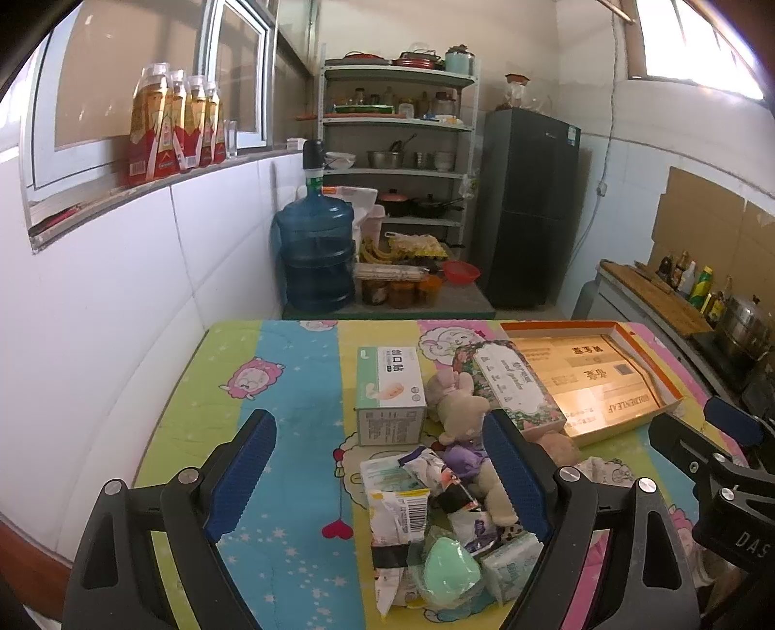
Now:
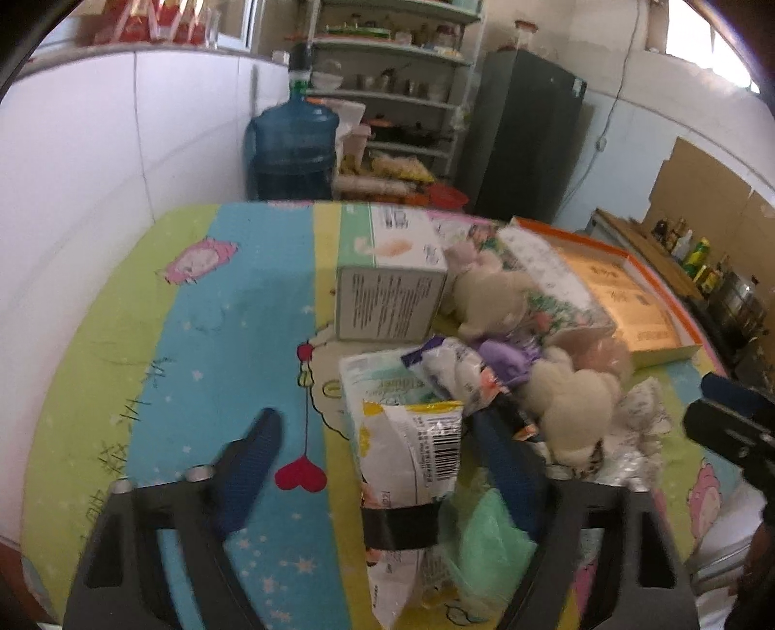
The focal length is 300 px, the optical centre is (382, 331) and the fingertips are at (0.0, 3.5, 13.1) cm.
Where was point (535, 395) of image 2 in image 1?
[483, 481]
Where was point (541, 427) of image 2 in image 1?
[484, 502]
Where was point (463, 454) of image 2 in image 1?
[428, 518]
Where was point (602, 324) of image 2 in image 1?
[551, 422]
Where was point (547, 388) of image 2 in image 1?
[491, 477]
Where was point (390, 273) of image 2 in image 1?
[389, 410]
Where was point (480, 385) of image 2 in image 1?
[441, 479]
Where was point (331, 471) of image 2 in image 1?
[355, 528]
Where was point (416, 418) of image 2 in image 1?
[400, 499]
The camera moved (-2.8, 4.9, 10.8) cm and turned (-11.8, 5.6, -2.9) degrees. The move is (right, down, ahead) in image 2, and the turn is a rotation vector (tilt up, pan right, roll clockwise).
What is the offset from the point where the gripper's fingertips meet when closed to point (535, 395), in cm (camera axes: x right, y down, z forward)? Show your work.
Same point in image 1: (483, 481)
Lens distortion: large, but it has little effect on this depth
Without the rotation = (483, 481) rotated by (11.8, -5.6, 2.9) degrees = (440, 411)
Disparity in x = 440 − 535 = -95 px
Pixels from centre = 440 − 382 = 58 px
Depth = (focal length × move right − pixels from centre × move ahead) ÷ disparity = (300 × (-2.8) − 58 × 10.8) ÷ (-95) = (-840 − 626.4) ÷ (-95) = -1466.4 ÷ (-95) = 15.4 cm
Right of the camera ≈ 8.8 cm
Down from the camera ≈ 3.7 cm
From the fingertips = (right, down, depth) − fingertips = (8.8, 3.7, 15.4) − (0.0, 3.5, 13.1) = (8.8, 0.2, 2.3) cm
Between the fingers? no
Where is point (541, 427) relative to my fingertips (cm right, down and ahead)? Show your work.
Same point in image 1: (484, 502)
Lens distortion: large, but it has little effect on this depth
Without the rotation = (484, 502) rotated by (11.8, -5.6, 2.9) degrees = (439, 428)
Disparity in x = 439 − 541 = -102 px
Pixels from centre = 439 − 382 = 57 px
Depth = (focal length × move right − pixels from centre × move ahead) ÷ disparity = (300 × (-2.8) − 57 × 10.8) ÷ (-102) = (-840 − 615.6) ÷ (-102) = -1455.6 ÷ (-102) = 14.3 cm
Right of the camera ≈ 8.8 cm
Down from the camera ≈ 5.3 cm
From the fingertips = (right, down, depth) − fingertips = (8.8, 5.3, 14.3) − (0.0, 3.5, 13.1) = (8.8, 1.8, 1.2) cm
Between the fingers? no
